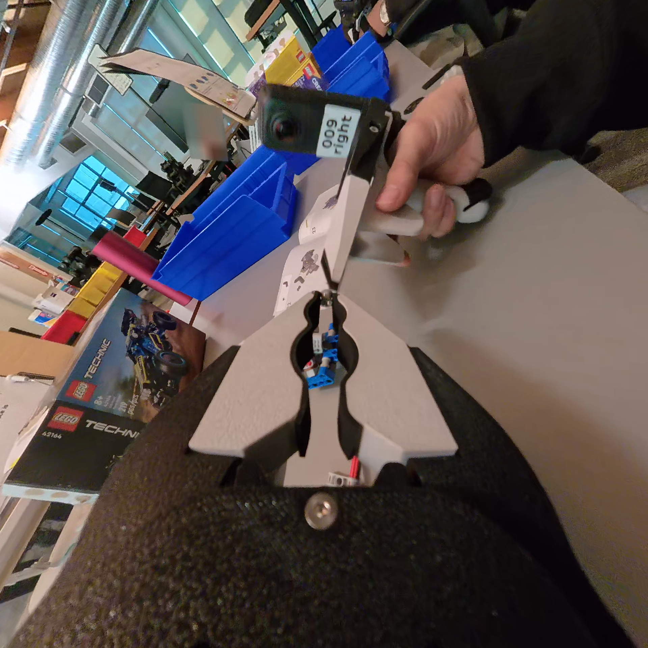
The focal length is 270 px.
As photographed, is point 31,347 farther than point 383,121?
Yes

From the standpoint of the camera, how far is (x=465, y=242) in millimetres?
233

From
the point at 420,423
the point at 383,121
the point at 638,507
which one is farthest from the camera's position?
the point at 383,121

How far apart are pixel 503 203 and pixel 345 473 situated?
25.1 cm

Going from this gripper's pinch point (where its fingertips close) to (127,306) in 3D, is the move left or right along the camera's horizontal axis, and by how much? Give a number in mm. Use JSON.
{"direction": "left", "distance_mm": 273}

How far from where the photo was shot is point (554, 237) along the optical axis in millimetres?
187

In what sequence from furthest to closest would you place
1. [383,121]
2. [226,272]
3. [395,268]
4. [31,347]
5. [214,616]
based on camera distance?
[226,272] → [31,347] → [395,268] → [383,121] → [214,616]

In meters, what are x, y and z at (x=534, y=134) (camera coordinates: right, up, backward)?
(0.160, 0.144, -0.206)

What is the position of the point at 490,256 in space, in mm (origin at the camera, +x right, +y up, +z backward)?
(129, 52, -211)

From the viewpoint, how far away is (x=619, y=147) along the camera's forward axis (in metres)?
0.96

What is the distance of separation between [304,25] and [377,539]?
3.02 metres

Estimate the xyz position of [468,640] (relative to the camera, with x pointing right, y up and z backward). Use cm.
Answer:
(2.0, -4.3, -3.7)

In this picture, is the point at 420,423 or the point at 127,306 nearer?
the point at 420,423

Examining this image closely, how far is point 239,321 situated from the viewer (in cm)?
42.6

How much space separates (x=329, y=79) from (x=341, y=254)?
0.80 meters

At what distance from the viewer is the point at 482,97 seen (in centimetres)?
19.1

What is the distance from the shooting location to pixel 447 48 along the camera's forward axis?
79.3 centimetres

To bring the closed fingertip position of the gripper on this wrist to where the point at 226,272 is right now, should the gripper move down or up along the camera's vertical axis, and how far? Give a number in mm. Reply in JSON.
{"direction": "up", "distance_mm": 86}

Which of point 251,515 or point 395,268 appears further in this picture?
point 395,268

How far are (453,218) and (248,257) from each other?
376mm

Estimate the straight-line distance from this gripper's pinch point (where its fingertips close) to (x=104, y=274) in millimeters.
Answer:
2080

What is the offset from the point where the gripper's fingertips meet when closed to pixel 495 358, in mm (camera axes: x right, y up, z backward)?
(108, -36, -19)

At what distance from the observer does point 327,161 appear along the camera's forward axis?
21.97 inches

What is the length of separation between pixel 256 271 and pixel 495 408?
0.42 m

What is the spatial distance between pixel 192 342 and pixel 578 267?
45.9 centimetres

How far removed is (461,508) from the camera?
0.05 m

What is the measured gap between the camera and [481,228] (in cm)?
23.0
